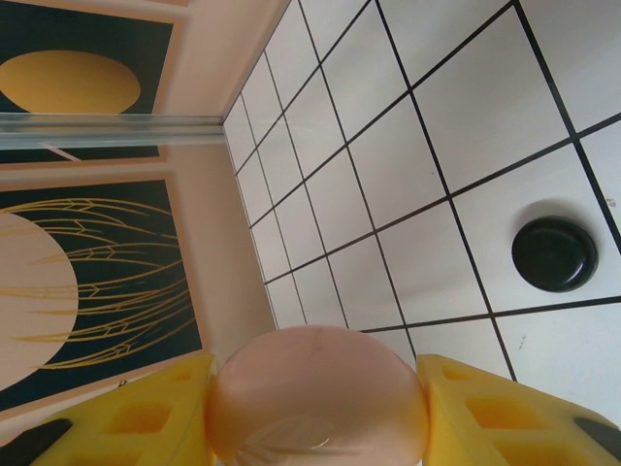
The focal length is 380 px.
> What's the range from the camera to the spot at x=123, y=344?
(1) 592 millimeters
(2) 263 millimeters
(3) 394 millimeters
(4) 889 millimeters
1
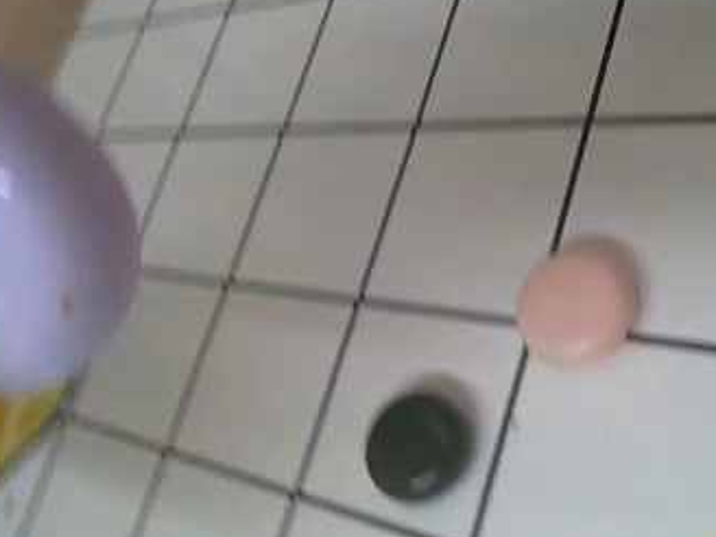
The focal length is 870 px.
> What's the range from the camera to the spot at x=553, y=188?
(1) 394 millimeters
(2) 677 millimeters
1
